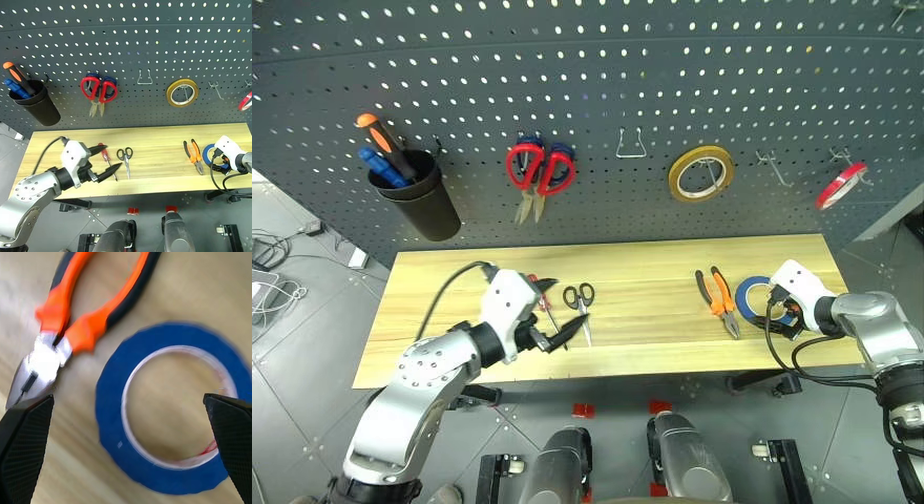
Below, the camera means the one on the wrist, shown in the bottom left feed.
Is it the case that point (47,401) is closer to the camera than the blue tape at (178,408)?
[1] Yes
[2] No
[1]
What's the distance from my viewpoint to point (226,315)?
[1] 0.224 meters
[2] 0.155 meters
[2]
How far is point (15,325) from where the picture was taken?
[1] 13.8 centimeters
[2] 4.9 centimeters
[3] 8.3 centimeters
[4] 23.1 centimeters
[1]
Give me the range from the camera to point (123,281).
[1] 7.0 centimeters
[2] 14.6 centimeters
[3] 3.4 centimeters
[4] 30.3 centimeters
[2]
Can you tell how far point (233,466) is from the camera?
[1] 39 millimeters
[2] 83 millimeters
[2]
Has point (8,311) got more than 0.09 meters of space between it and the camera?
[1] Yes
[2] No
[1]
